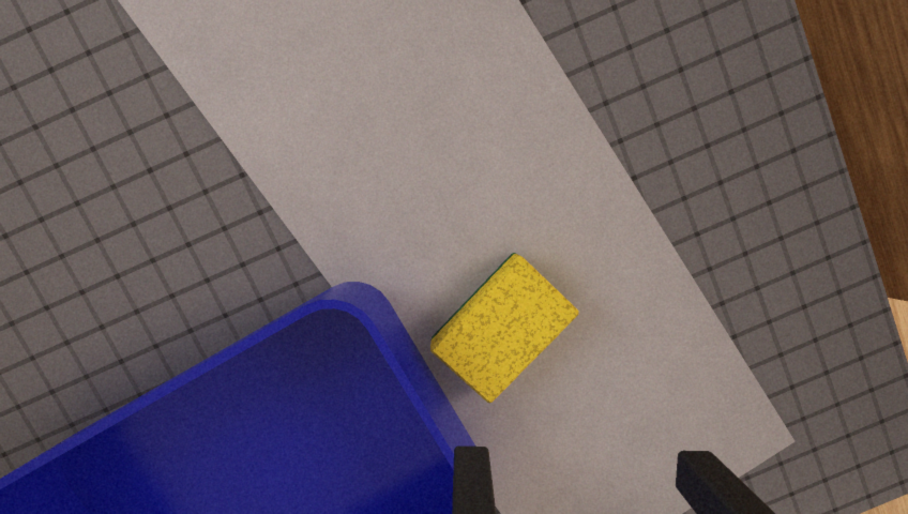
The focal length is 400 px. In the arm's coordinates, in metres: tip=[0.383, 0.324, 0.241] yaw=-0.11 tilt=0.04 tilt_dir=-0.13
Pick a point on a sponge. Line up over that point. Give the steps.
Sponge: at (502, 328)
Where the gripper would land: (494, 305)
Error right in the image ≈ 0.006 m
Error up in the image ≈ -0.015 m
Image right, in the arm's axes = (cos(yaw), sin(yaw)) = (cos(-0.11), sin(-0.11)) = (0.994, -0.110)
Image up, in the arm's axes = (-sin(yaw), cos(yaw)) = (0.110, 0.994)
Move = error right · image right + error up · image up = 0.006 · (0.994, -0.110) + (-0.015) · (0.110, 0.994) = (0.004, -0.016) m
Target = tip + move = (0.383, 0.324) + (0.004, -0.016) = (0.387, 0.308) m
Distance to move = √(0.004² + (-0.016)²) = 0.016 m
Already lined up (within 0.02 m)? 0.016 < 0.02, so yes
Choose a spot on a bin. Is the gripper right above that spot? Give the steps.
Bin: at (269, 428)
Where the gripper would land: (494, 305)
Error right in the image ≈ -0.156 m
Error up in the image ≈ -0.097 m
Image right, in the arm's axes = (cos(yaw), sin(yaw)) = (cos(-0.11), sin(-0.11)) = (0.994, -0.110)
Image up, in the arm's axes = (-sin(yaw), cos(yaw)) = (0.110, 0.994)
Move = error right · image right + error up · image up = -0.156 · (0.994, -0.110) + (-0.097) · (0.110, 0.994) = (-0.166, -0.079) m
Target = tip + move = (0.383, 0.324) + (-0.166, -0.079) = (0.217, 0.245) m
Distance to move = √((-0.166)² + (-0.079)²) = 0.184 m
Lined up (within 0.02 m)? 0.184 ≥ 0.02, so no
